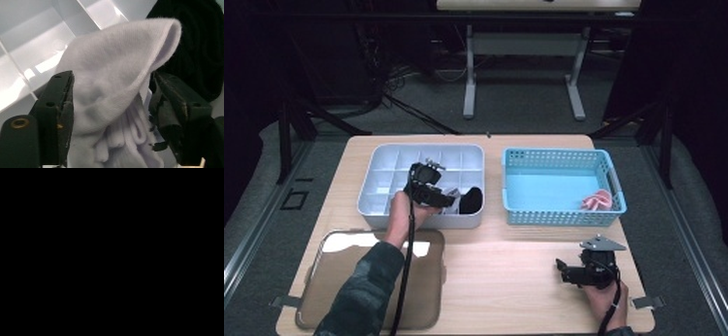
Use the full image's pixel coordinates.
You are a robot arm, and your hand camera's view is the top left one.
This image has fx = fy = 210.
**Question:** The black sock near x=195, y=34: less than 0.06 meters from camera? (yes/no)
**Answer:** no

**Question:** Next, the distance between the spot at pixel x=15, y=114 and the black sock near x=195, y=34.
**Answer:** 0.122 meters

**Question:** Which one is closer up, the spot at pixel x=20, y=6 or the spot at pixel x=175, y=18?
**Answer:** the spot at pixel x=175, y=18

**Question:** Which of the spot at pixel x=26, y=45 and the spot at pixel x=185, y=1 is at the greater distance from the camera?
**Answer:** the spot at pixel x=26, y=45

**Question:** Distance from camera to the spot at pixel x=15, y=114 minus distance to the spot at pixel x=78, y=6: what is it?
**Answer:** -0.020 meters

